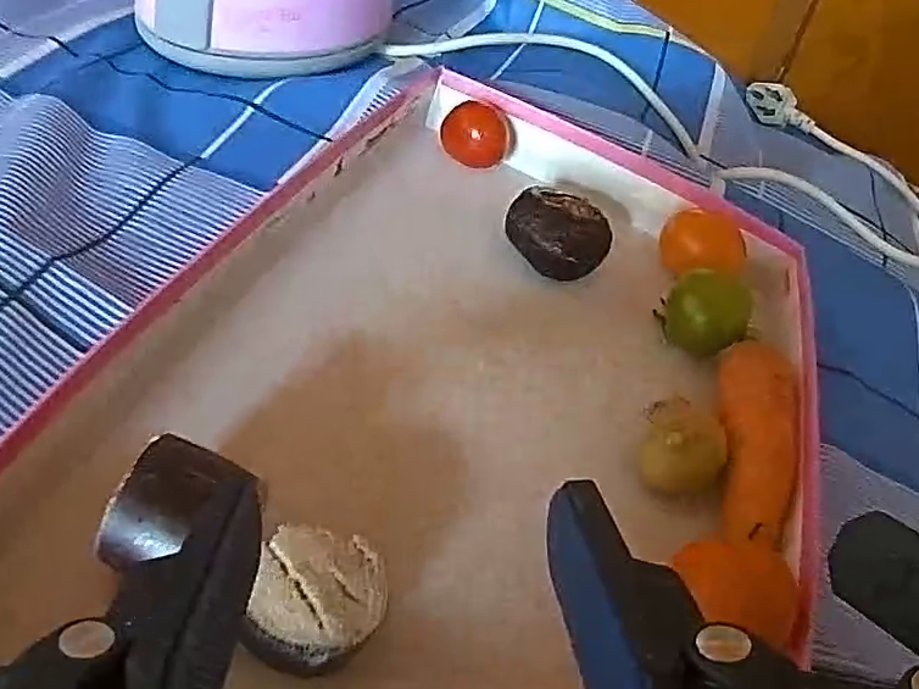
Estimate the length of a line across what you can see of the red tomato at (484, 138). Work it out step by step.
Physical span ≈ 3.3 cm
Edges: (444, 118), (511, 152)
Span in the image = √((511 − 444)² + (152 − 118)²) = 75 px
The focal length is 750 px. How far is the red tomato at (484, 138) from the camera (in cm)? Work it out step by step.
Distance = focal length × physical span ÷ span in the image = 750 × 3.3 ÷ 75 = 33.0 cm
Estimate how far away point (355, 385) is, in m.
0.22
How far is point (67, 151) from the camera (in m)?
0.28
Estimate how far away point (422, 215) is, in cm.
29.2
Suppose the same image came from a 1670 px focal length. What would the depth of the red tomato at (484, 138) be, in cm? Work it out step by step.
Distance = focal length × physical span ÷ span in the image = 1670 × 3.3 ÷ 75 = 73.5 cm
